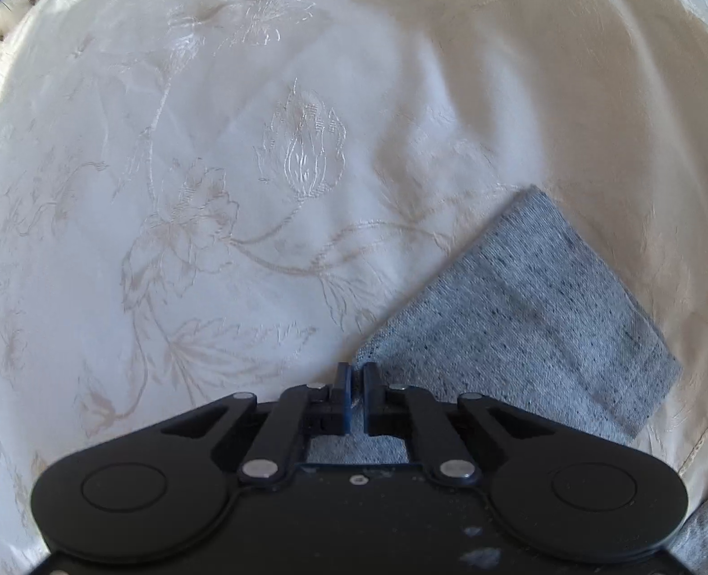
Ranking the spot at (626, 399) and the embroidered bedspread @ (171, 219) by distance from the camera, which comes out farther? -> the embroidered bedspread @ (171, 219)
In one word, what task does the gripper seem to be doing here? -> Folding
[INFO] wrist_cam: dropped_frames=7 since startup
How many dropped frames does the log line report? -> 7 frames
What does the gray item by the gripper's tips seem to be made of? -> Woven or knitted fabric
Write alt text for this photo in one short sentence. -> A black robot gripper reaches toward a gray cloth lying on a pale, floral-patterned bedspread.
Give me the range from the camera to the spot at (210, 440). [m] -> 0.062 m
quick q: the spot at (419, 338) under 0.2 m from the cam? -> yes
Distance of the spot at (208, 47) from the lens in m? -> 0.159 m
